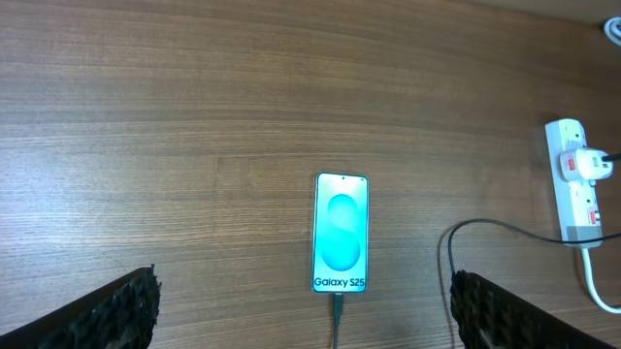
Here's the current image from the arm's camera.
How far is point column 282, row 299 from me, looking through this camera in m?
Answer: Approximately 0.368 metres
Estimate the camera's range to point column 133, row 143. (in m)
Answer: Approximately 0.356 metres
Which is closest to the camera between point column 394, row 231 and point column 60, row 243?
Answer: Point column 60, row 243
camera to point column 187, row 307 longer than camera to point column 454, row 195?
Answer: No
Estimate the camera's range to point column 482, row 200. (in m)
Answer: Approximately 0.470 metres
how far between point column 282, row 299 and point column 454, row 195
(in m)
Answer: Approximately 0.284 metres
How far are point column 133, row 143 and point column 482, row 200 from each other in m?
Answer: Approximately 0.480 metres
